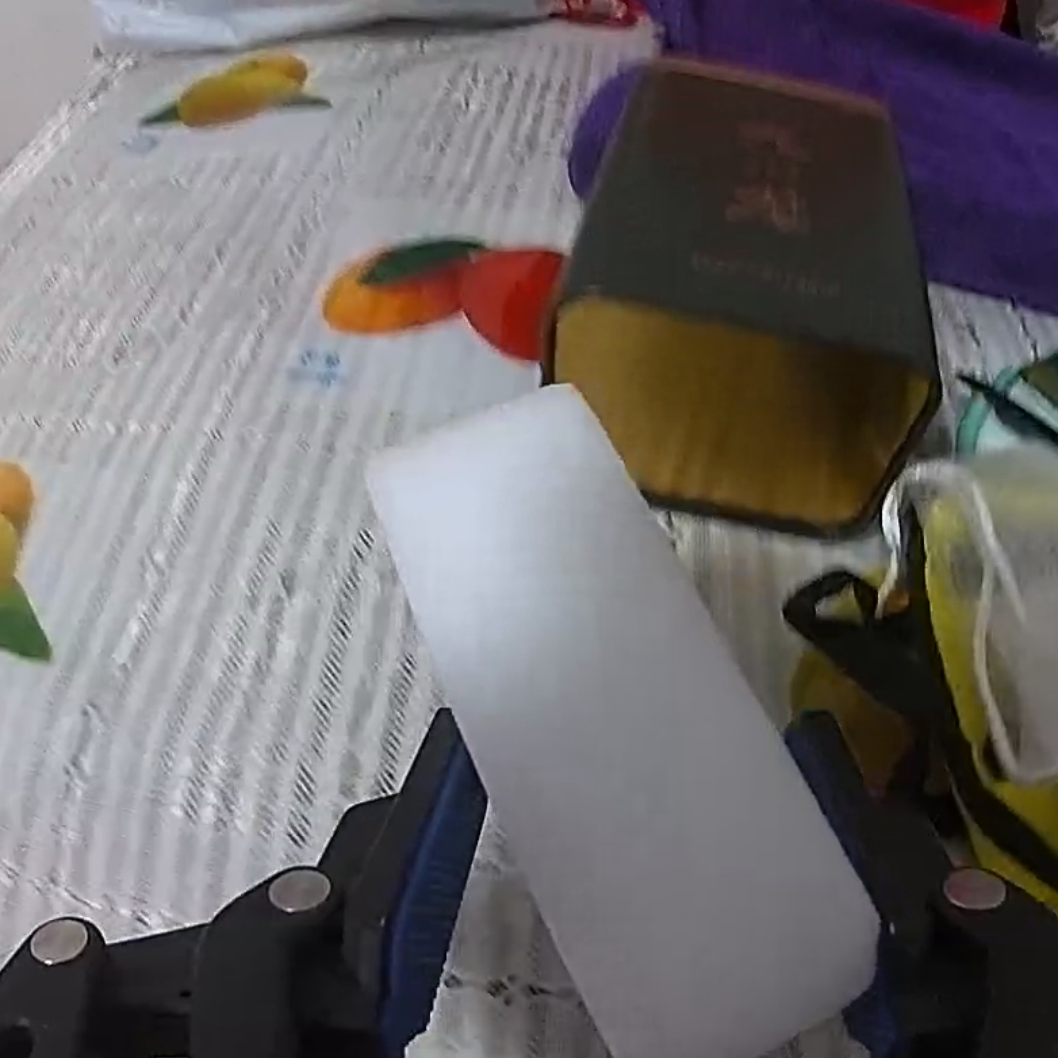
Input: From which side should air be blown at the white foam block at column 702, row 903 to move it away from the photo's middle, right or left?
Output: left
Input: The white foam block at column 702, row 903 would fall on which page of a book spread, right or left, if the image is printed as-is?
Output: right
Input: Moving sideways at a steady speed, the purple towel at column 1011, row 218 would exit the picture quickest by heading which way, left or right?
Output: right
